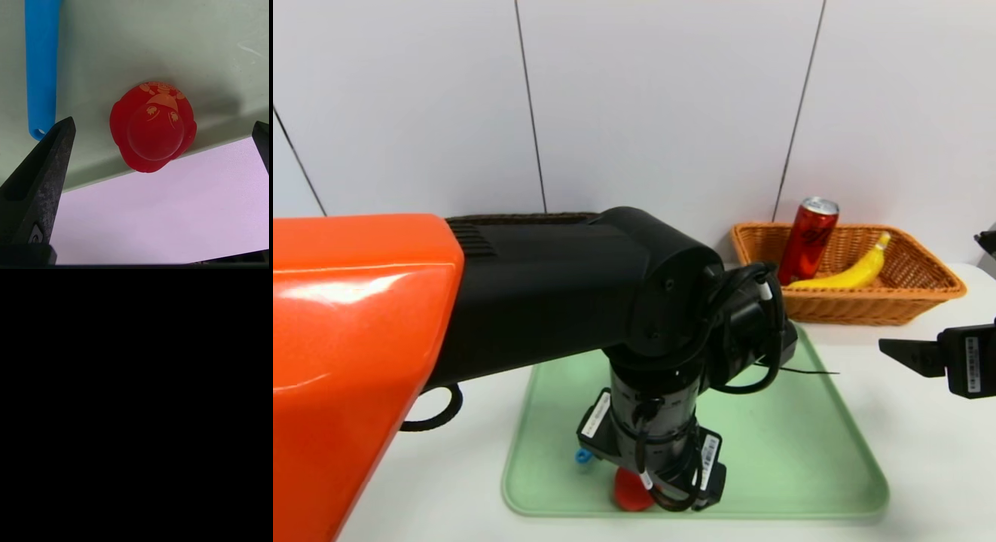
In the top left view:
Operator: Measure how much further back the spot at pixel [198, 114] is relative to the small red rubber duck at [152, 127]. [inches]
Robot: 1.3 inches
Operator: What's the depth to the spot at pixel [155, 116]? [inches]
Robot: 4.2 inches
Operator: Estimate the camera's range to the spot at pixel [130, 189]. [inches]
Robot: 7.1 inches
Operator: Is the distance from the camera to the spot at pixel [116, 124] smaller than the distance from the camera to the spot at pixel [232, 217]? (Y/N)
Robot: Y
Operator: Between the spot at pixel [78, 257] and the small red rubber duck at [152, 127], how far is it? [inches]
Robot: 7.6 inches
Operator: How far does the camera sit from the spot at pixel [249, 224]? [inches]
Robot: 7.6 inches
Operator: At what distance from the camera does the spot at pixel [78, 257] appear? [inches]
Robot: 9.4 inches
